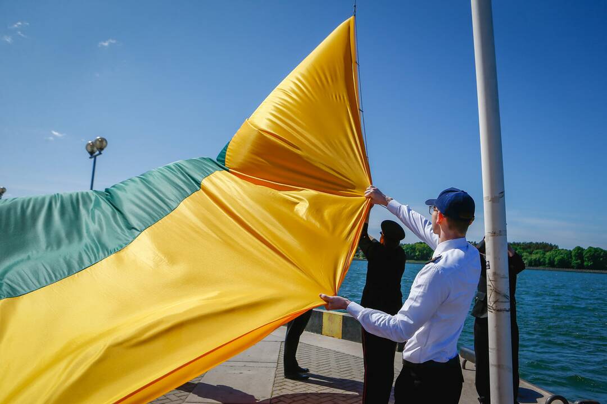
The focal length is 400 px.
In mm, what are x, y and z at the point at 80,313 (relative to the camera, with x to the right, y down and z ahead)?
(-1411, 704, 2557)

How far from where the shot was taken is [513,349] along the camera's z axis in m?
3.91

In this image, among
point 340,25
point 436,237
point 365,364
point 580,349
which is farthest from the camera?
point 580,349

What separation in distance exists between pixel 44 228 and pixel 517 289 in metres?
67.5

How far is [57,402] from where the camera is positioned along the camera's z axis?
2.02 metres

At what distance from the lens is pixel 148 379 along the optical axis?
7.06ft

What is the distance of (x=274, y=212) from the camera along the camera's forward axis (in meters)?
3.46

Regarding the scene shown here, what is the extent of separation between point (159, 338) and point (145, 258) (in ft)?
2.90

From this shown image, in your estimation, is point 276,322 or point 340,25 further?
point 340,25

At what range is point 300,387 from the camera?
17.0 ft

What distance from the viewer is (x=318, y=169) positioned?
3846 mm

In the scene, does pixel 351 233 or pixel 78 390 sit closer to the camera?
pixel 78 390

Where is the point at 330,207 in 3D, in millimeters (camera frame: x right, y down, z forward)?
(233, 46, 3467)

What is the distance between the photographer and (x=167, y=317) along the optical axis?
7.91 feet

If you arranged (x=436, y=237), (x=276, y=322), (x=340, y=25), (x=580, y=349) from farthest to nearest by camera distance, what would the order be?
1. (x=580, y=349)
2. (x=340, y=25)
3. (x=436, y=237)
4. (x=276, y=322)

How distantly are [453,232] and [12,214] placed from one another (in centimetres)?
349

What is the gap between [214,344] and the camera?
2.32 m

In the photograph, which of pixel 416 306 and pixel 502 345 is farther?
pixel 502 345

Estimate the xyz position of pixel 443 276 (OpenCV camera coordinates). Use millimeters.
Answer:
(718, 382, 2074)

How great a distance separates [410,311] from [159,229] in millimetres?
2214

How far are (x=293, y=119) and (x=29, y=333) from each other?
9.42ft

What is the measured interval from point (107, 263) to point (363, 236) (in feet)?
7.86

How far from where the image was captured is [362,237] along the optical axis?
4.23 meters
